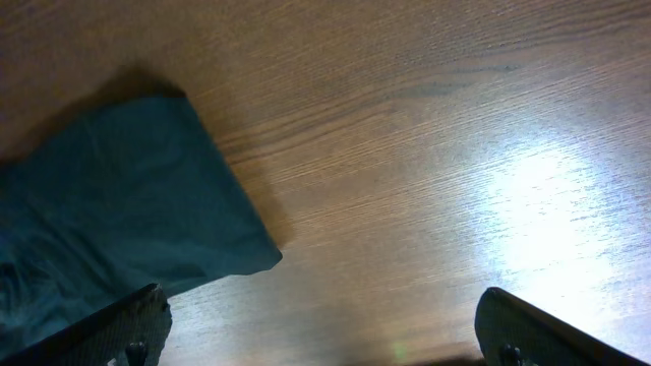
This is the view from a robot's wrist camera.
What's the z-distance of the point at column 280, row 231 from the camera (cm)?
~32.9 centimeters.

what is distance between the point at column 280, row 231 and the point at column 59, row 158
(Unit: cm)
~21.3 centimeters.

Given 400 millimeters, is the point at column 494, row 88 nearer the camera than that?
Yes.

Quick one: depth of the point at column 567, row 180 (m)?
~0.286 meters.

